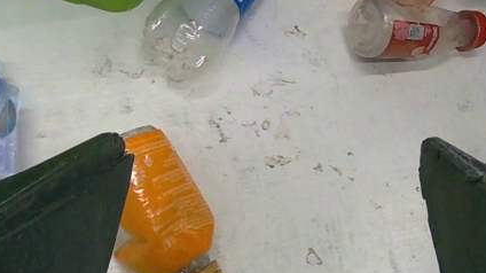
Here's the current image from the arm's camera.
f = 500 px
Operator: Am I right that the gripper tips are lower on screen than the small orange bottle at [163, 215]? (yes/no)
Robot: No.
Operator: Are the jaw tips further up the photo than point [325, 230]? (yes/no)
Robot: Yes.
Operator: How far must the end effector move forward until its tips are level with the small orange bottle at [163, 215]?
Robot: Approximately 4.9 centimetres.
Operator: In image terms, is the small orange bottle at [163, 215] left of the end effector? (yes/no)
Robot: Yes.
